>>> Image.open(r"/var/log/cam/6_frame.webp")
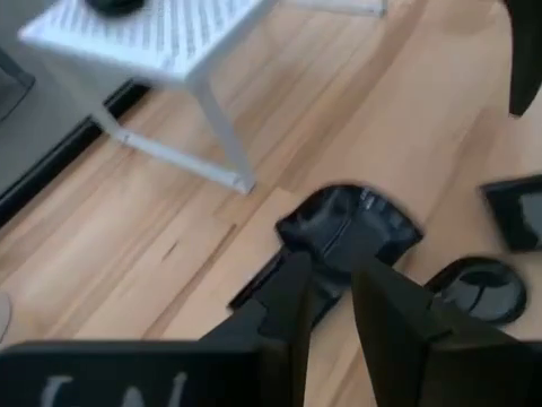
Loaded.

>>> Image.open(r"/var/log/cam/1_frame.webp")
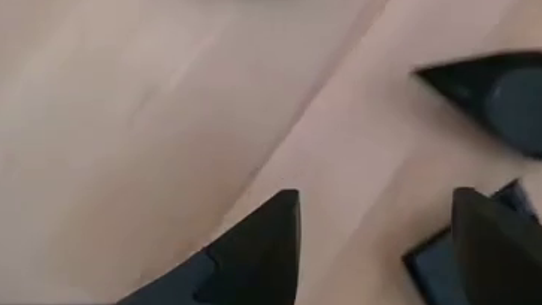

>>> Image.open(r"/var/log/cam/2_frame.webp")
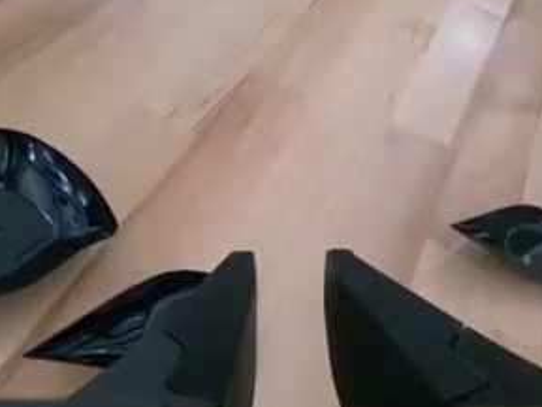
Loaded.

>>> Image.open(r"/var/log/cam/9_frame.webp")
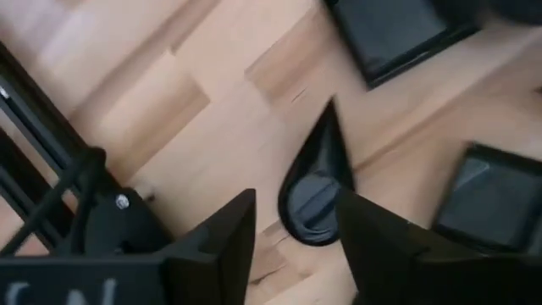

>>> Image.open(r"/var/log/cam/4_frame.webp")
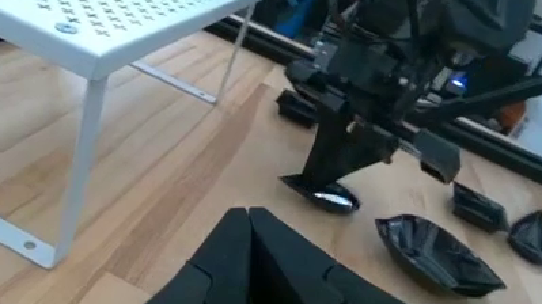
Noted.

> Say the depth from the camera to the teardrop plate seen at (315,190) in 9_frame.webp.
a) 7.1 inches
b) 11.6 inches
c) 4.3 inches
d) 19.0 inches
a)
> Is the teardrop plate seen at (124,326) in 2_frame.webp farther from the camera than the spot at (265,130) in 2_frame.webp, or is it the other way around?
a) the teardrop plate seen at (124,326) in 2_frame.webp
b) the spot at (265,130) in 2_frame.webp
b)
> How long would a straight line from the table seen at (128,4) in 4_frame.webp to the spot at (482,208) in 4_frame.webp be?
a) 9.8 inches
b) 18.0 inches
b)
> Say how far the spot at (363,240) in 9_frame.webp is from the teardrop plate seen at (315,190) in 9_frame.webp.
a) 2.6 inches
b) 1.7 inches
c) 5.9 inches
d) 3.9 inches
d)
